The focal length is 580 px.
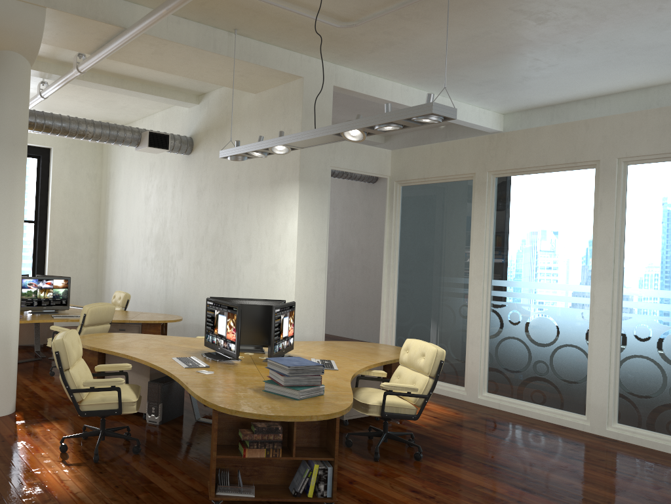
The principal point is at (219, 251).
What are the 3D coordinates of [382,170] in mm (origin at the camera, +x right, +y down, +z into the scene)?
(2404, -1194, 8574)

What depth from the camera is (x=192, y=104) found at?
994cm

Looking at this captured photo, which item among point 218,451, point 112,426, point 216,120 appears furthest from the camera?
point 216,120

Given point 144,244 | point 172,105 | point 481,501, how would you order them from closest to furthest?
point 481,501 < point 172,105 < point 144,244

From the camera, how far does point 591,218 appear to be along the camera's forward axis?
6.41m

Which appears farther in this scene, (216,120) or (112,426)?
(216,120)

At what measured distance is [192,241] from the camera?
32.6 ft

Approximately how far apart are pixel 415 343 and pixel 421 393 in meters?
0.54

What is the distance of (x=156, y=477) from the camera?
449 cm

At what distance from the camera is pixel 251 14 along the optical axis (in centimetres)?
649

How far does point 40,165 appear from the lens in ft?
42.5

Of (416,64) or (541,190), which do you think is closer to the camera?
(541,190)

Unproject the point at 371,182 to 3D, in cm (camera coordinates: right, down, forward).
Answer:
(331, -151, 1268)

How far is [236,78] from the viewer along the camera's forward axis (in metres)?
7.87

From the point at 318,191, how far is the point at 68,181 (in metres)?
7.03

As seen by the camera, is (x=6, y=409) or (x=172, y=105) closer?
(x=6, y=409)

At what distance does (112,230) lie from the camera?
12815 millimetres

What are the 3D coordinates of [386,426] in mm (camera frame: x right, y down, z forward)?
(1537, 1609, 5353)

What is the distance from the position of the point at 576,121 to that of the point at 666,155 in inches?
38.4

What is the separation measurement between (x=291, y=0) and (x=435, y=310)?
14.8 feet

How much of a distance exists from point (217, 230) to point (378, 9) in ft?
13.7

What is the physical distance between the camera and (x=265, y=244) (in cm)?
824

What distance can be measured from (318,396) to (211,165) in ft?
19.3
